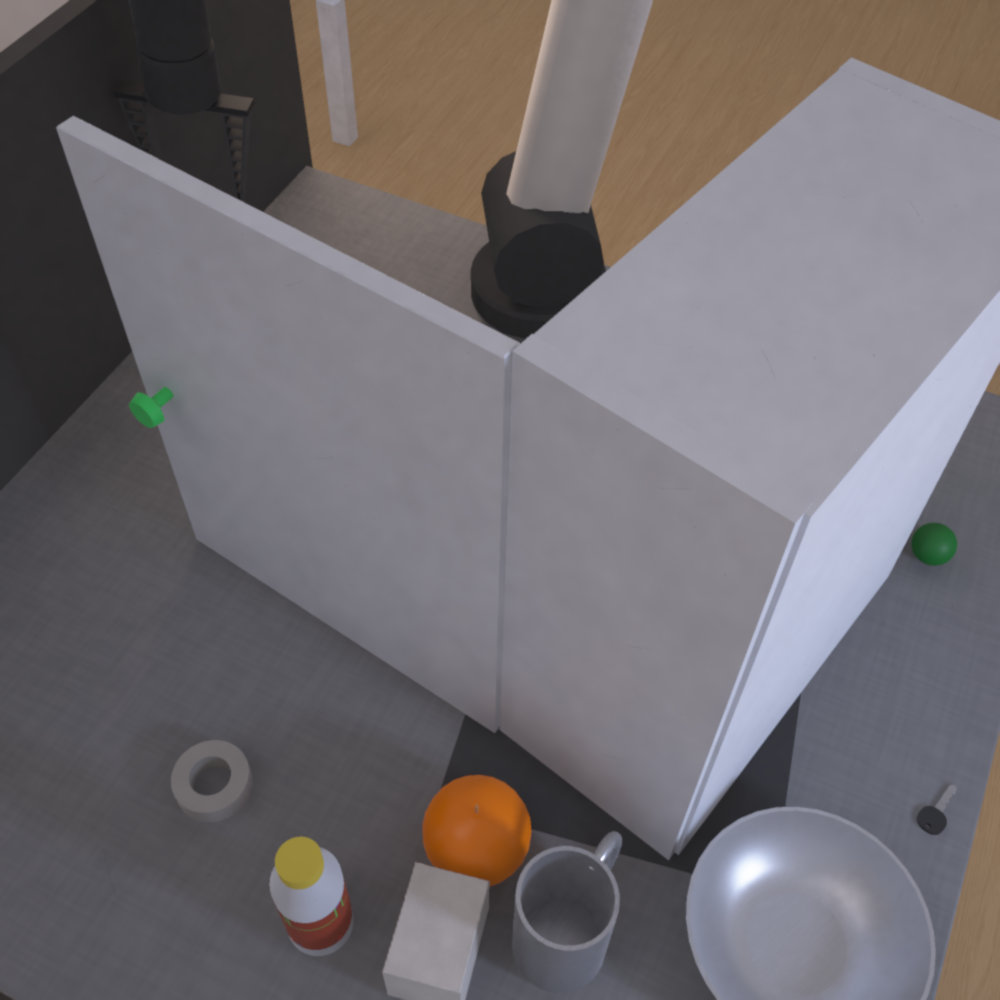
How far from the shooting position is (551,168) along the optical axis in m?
1.066

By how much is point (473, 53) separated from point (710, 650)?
2749 millimetres

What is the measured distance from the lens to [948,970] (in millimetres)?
1687

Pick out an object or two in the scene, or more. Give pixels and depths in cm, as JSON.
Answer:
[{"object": "box", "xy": [436, 935], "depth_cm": 78.0}]

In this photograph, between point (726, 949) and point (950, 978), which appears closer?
point (726, 949)

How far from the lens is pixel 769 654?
67.1cm

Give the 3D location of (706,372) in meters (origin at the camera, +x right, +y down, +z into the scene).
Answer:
(0.104, -0.064, 0.581)

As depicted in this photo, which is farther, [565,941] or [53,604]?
[53,604]

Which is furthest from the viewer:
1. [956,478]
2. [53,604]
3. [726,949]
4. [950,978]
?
[950,978]

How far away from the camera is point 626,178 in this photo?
2769mm

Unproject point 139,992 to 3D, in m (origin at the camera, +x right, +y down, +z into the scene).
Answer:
(-0.253, 0.346, 0.813)

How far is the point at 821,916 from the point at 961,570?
35.5cm

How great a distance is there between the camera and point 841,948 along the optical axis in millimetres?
834

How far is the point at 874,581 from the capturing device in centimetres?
95.1

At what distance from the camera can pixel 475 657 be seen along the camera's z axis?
0.854 m

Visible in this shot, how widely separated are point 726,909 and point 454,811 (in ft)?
0.700

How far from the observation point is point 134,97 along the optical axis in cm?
100.5

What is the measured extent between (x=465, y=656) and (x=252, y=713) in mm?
201
